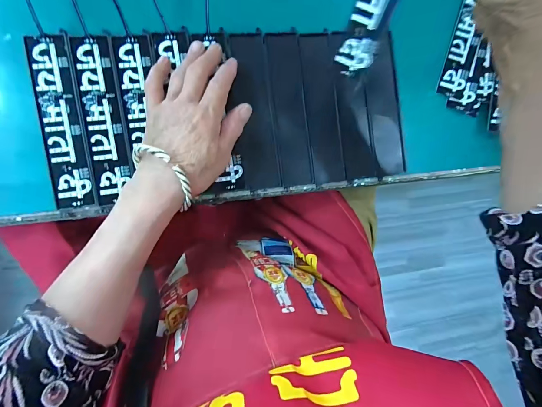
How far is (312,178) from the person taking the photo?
31.5cm

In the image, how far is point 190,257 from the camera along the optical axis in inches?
13.67

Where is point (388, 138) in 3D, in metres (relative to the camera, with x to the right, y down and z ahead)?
(0.142, -0.079, 0.322)

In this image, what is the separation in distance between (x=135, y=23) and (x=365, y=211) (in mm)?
354

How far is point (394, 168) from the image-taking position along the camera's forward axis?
1.075ft

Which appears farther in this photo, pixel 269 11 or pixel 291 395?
pixel 269 11

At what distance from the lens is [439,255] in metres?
1.056

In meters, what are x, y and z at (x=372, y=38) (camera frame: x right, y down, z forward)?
(0.094, -0.152, 0.246)

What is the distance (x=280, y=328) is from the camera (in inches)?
9.98

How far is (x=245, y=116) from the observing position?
0.274 m

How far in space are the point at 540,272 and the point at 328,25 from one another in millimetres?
317

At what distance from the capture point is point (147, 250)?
0.813 feet

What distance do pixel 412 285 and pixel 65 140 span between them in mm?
1307

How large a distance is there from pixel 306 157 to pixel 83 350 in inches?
10.72

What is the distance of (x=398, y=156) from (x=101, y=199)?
34.0 cm

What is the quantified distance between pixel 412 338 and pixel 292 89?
131.0 cm

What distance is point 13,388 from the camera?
183 mm

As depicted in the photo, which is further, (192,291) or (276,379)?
(192,291)

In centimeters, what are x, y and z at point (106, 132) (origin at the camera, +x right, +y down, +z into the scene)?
(-17.1, -7.4, 27.7)

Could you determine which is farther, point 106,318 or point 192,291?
point 192,291

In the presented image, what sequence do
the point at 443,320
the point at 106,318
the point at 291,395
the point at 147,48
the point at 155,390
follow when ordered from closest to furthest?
the point at 291,395, the point at 106,318, the point at 155,390, the point at 147,48, the point at 443,320

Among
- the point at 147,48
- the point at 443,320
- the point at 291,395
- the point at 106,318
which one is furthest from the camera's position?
the point at 443,320

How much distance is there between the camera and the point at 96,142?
27.4 centimetres
